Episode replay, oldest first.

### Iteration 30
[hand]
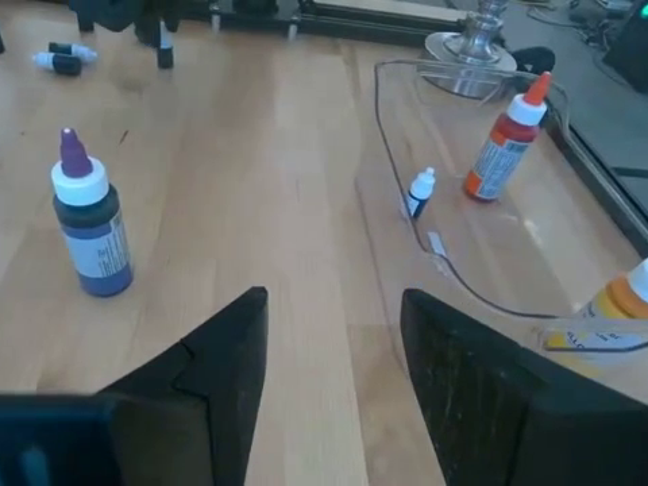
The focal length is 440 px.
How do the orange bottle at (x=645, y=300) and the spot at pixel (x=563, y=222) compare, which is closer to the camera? The orange bottle at (x=645, y=300).
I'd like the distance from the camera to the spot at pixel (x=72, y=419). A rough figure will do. About 33 millimetres.
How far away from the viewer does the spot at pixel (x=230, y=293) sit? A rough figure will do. About 300 millimetres.

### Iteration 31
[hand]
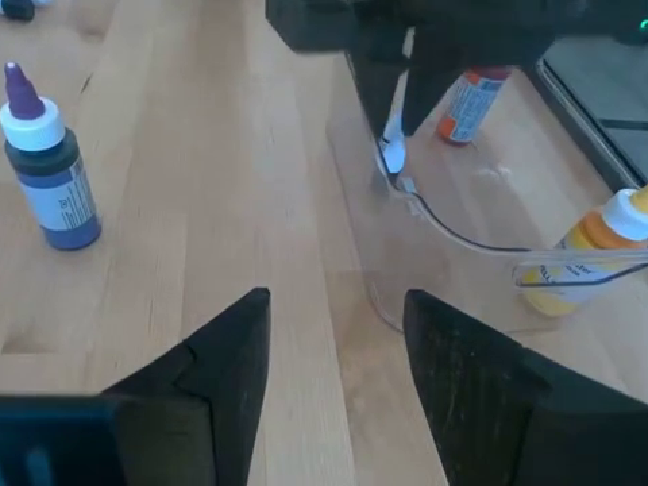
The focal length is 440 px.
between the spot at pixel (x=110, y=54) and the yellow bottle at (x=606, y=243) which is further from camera The spot at pixel (x=110, y=54).
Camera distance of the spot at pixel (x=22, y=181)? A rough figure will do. About 220 millimetres.
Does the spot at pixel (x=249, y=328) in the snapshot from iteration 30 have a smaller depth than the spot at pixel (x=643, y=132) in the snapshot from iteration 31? Yes.
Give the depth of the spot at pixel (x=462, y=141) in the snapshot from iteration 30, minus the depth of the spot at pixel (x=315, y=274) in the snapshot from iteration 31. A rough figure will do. 198 millimetres.
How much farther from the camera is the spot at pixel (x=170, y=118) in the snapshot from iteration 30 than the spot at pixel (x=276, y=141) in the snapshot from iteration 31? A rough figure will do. 57 millimetres.
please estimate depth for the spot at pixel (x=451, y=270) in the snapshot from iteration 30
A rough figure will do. About 343 millimetres.
